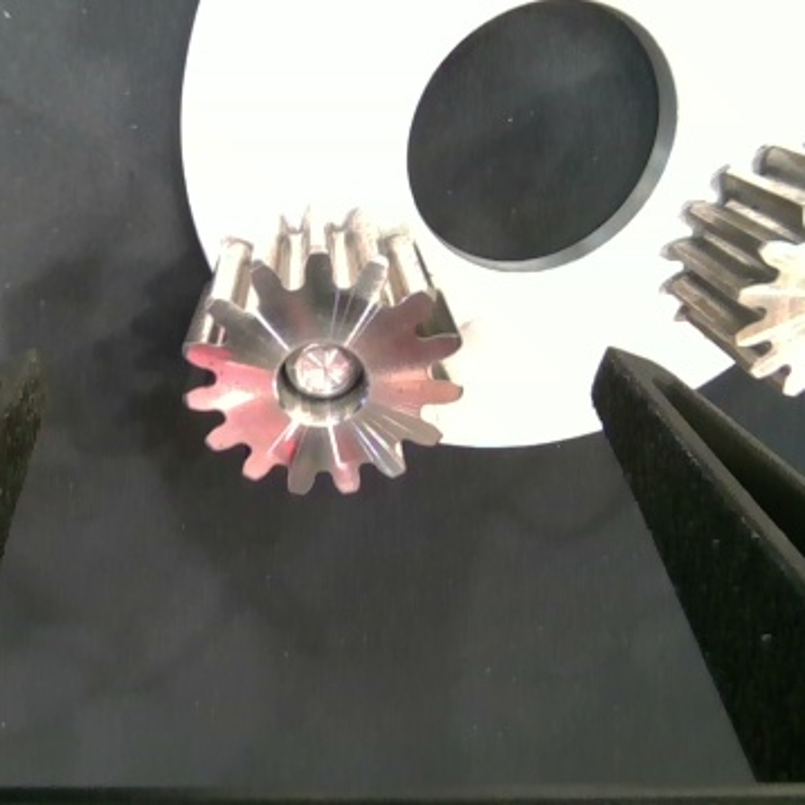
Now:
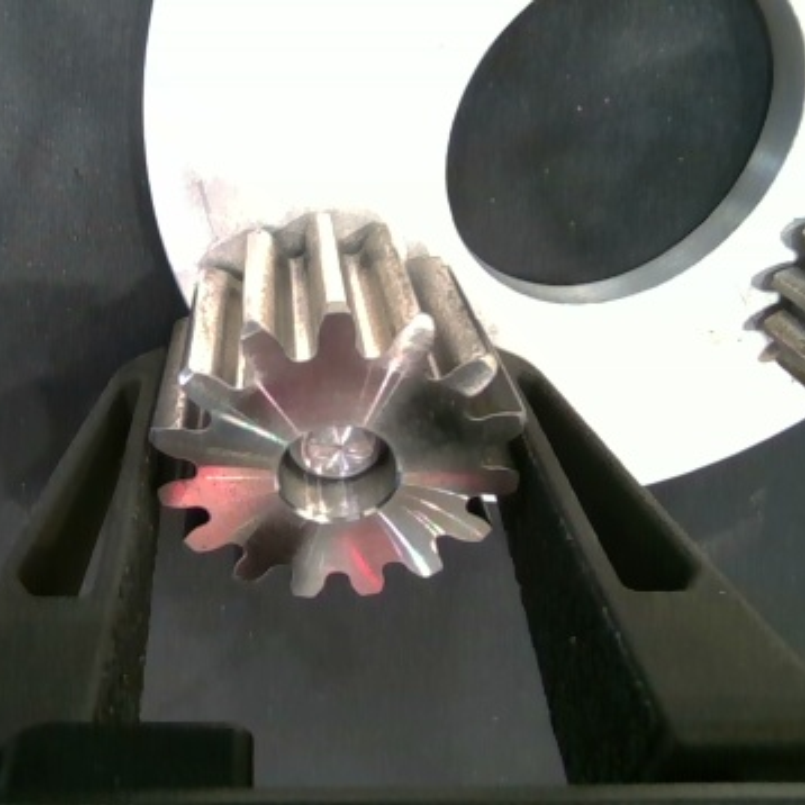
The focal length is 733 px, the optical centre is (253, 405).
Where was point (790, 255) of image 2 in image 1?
[688, 231]
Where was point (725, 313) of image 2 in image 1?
[640, 281]
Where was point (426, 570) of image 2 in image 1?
[393, 470]
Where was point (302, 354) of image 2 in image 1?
[294, 285]
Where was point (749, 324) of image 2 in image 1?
[662, 289]
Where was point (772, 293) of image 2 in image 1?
[676, 262]
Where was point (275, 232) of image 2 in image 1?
[282, 216]
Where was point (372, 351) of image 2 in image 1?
[345, 284]
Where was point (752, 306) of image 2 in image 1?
[663, 274]
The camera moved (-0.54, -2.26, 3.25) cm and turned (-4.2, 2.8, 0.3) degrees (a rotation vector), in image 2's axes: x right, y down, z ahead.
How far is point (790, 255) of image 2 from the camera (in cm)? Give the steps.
In image 1: (688, 231)
Lens distortion: small
Without the rotation = (688, 231) rotated by (4.2, -2.8, -0.3) degrees = (648, 177)
Shift in x = 648 − 790 = -142 px
Pixels from centre = 648 − 253 = 395 px
Depth = (focal length × move right − pixels from centre × move ahead) / shift = (733 × (-0.54) − 395 × 3.25) / (-142) = (-395.82 − 1283.75) / (-142) = -1679.57 / (-142) = 11.8 cm
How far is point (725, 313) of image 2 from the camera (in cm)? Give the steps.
In image 1: (640, 281)
Lens distortion: small
Without the rotation = (640, 281) rotated by (4.2, -2.8, -0.3) degrees = (600, 227)
Shift in x = 600 − 725 = -125 px
Pixels from centre = 600 − 253 = 347 px
Depth = (focal length × move right − pixels from centre × move ahead) / shift = (733 × (-0.54) − 347 × 3.25) / (-125) = (-395.82 − 1127.75) / (-125) = -1523.57 / (-125) = 12.2 cm
